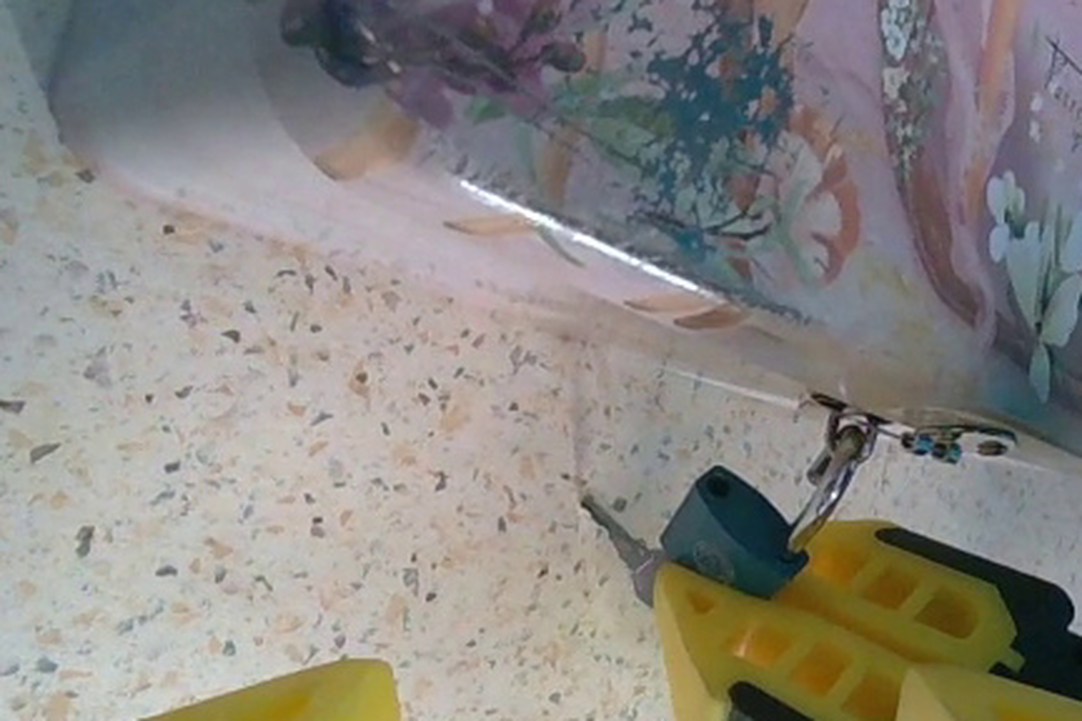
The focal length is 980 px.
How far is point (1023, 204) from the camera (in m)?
0.142
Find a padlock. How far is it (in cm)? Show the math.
Pixel: (725, 531)
Endpoints: (684, 503), (792, 575)
Size in the image = √((792 − 684)² + (575 − 503)²) = 130 px
Physical size ≈ 2.4 cm
Depth = focal length × physical size / size in the image = 980 × 2.4 / 130 = 18.1 cm
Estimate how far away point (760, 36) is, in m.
0.098
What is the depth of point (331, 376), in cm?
16.1
